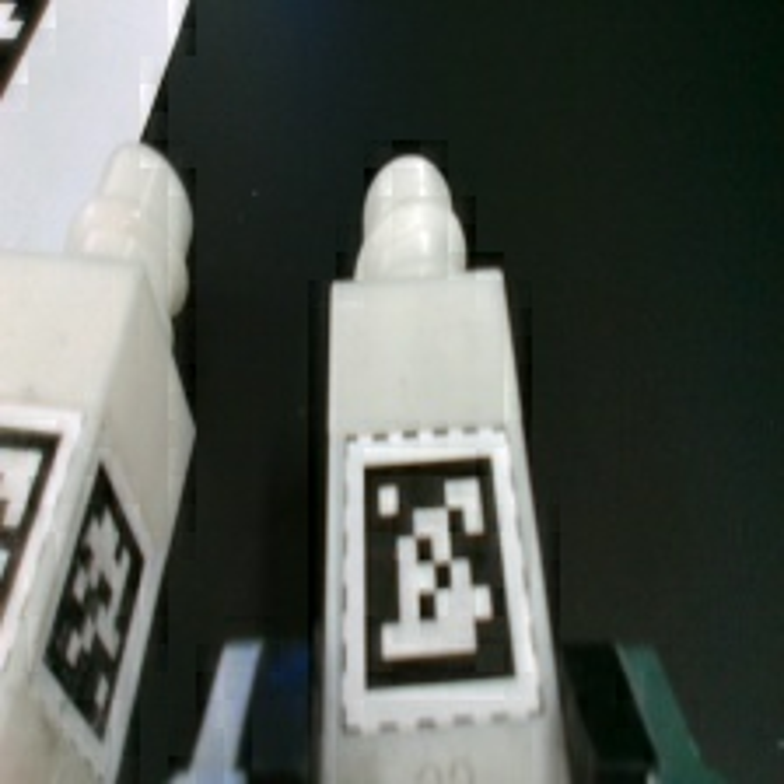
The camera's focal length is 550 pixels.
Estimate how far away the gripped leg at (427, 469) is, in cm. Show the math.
Actual size ~ 2.9 cm
Opposite edges: (327, 469), (526, 469)
Size in pixels = 526 - 327 = 199 px
Depth = focal length * actual size / size in pixels = 550 * 2.9 / 199 = 8.0 cm
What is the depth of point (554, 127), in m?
0.163
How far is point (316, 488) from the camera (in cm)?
12.0
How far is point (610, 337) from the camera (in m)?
0.134
